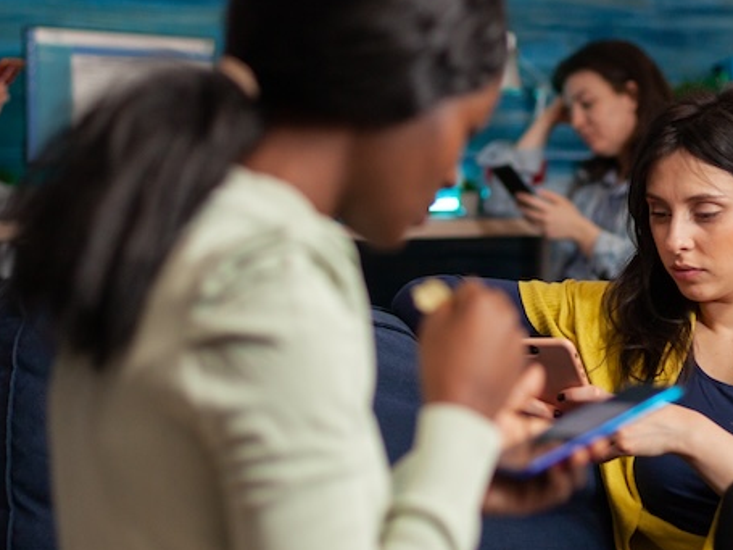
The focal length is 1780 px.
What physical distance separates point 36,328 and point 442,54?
3.20 feet

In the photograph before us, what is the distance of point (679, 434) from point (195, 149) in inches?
45.3

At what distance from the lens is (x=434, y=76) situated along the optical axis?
1.10m

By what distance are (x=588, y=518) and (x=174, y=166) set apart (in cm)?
135

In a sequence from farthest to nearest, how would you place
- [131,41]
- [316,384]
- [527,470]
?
[131,41]
[527,470]
[316,384]

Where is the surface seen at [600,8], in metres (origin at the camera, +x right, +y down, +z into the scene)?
(0.66, -0.75, 4.97)

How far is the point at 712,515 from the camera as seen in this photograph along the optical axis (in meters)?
2.22

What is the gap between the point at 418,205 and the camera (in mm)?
1161

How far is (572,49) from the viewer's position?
4930 millimetres

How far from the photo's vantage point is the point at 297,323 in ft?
3.29

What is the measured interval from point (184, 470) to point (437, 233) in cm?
326

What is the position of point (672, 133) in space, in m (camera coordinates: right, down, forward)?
(0.41, -0.19, 2.35)

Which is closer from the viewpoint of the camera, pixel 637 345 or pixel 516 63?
pixel 637 345

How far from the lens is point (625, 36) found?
498cm

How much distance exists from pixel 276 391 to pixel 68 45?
3.36 metres

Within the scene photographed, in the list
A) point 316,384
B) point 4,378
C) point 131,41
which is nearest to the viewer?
point 316,384

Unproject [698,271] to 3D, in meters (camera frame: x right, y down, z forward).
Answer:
(0.43, 0.00, 2.31)

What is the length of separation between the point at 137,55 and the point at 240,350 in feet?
10.9

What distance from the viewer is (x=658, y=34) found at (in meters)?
5.00

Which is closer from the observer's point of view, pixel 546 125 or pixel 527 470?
pixel 527 470

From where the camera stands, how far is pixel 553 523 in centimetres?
227

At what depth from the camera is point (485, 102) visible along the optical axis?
45.7 inches

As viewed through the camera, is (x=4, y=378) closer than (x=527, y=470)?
No
